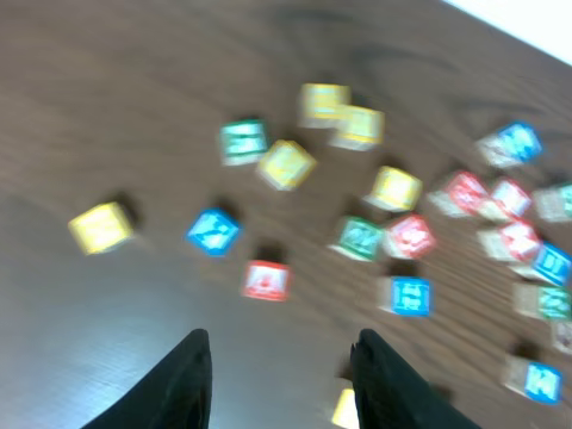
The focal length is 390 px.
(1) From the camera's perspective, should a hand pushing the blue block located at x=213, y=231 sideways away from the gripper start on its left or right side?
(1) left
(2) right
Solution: (2) right
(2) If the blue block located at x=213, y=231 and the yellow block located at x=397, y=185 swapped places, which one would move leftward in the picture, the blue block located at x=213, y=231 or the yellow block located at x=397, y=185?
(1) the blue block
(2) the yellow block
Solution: (2) the yellow block
